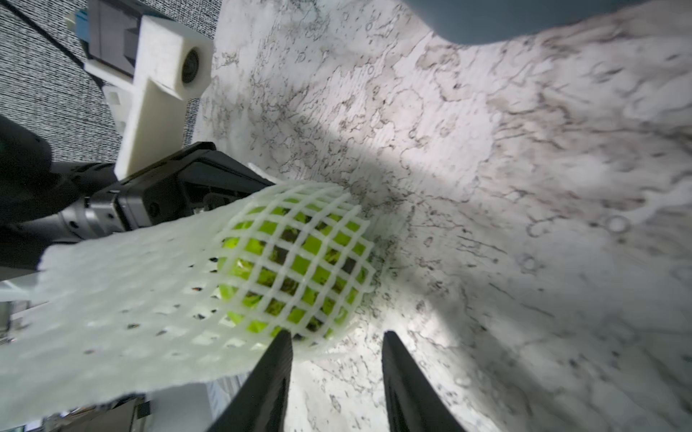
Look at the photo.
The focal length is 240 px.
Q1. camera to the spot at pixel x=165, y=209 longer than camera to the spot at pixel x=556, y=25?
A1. yes

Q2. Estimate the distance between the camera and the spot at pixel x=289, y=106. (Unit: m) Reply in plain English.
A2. In this image, the depth of the spot at pixel x=289, y=106 is roughly 0.242 meters.

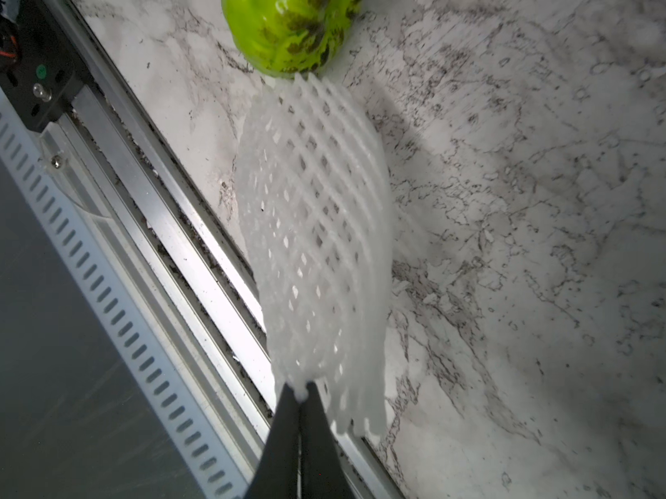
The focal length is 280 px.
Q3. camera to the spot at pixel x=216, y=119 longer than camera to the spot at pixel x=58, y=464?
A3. no

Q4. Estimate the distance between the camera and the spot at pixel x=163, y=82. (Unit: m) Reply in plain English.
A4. In this image, the depth of the spot at pixel x=163, y=82 is roughly 0.191 meters.

